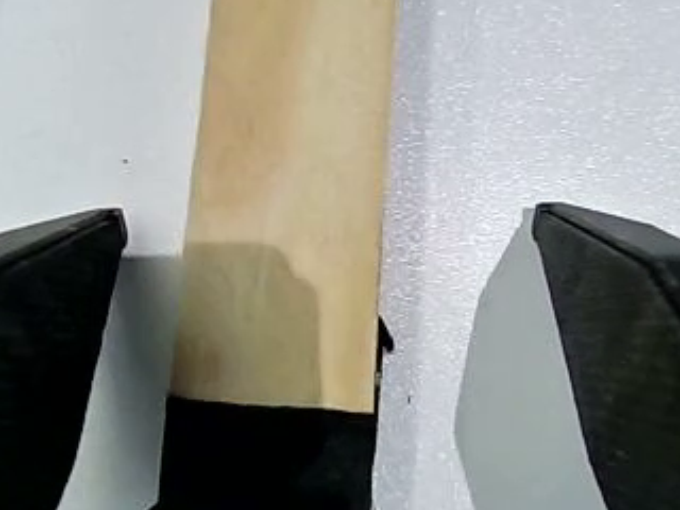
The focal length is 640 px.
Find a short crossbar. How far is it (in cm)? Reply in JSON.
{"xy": [300, 56], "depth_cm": 9.7}
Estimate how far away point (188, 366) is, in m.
0.089
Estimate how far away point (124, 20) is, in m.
0.119
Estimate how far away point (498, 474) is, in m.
0.100
